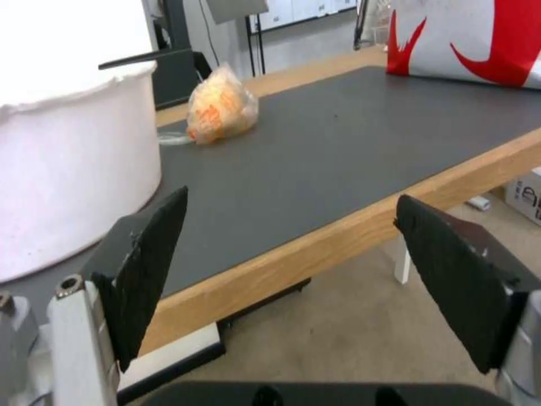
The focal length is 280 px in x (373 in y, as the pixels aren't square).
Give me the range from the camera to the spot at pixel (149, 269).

96 millimeters

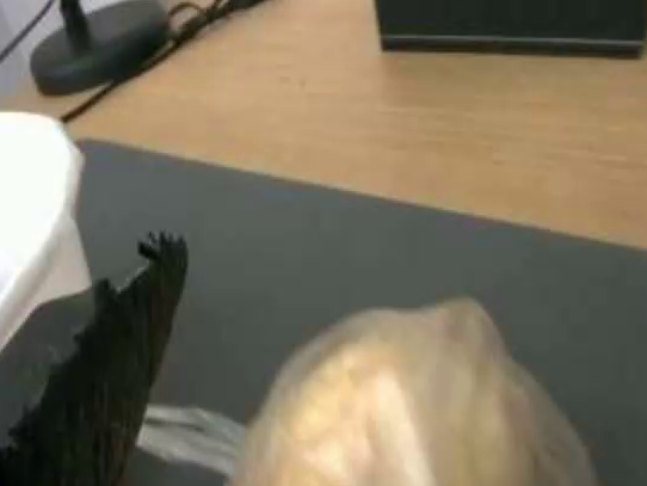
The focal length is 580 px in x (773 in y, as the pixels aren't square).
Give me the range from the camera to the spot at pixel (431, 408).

134 millimeters

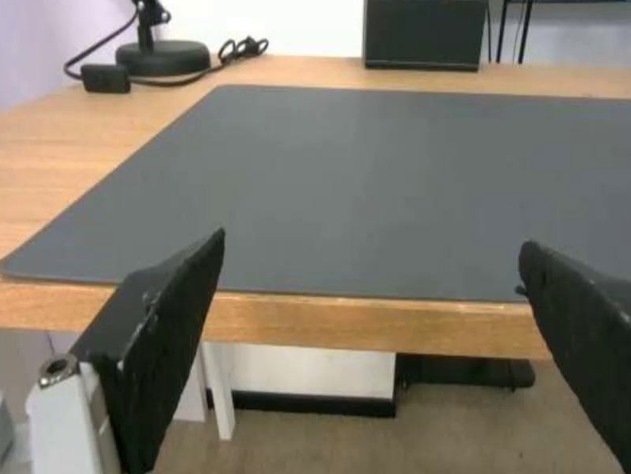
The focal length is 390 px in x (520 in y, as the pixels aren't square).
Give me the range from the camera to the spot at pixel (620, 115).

442 millimeters

